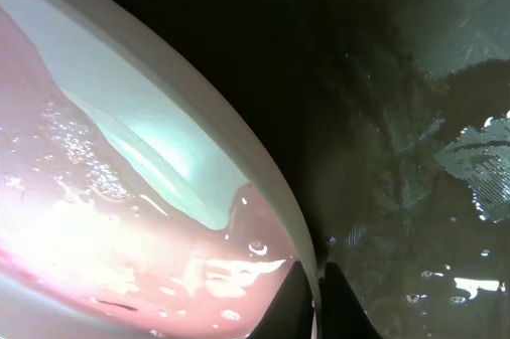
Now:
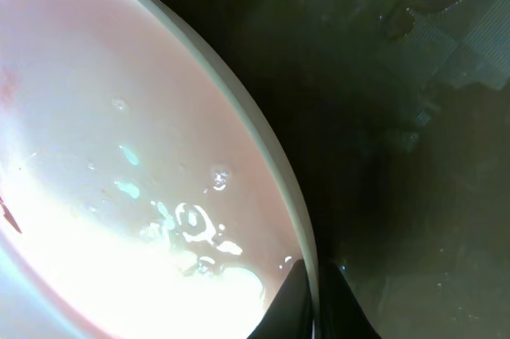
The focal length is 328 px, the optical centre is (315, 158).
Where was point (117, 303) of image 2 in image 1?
[173, 290]
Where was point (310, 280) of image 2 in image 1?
on the gripper
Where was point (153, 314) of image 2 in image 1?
[221, 301]
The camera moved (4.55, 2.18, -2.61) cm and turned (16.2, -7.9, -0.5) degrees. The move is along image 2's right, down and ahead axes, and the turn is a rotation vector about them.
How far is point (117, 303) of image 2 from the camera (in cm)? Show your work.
Match in image 1: (173, 290)
Lens distortion: small
With the camera's turn undone = (173, 290) rotated by (-16.2, 7.9, 0.5) degrees = (203, 403)
Disparity in y = 403 - 303 = 100 px
Pixels from centre = 403 - 158 = 245 px
Depth = (focal length * move down - pixels from centre * move ahead) / disparity = (328 * 2.18 - 245 * (-2.61)) / 100 = (715.04 - (-639.45)) / 100 = 1354.49 / 100 = 13.5 cm
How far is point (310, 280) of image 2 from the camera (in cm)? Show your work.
Match in image 1: it moves with the camera, so can't triangulate
Depth by eye ~ 8.3 cm
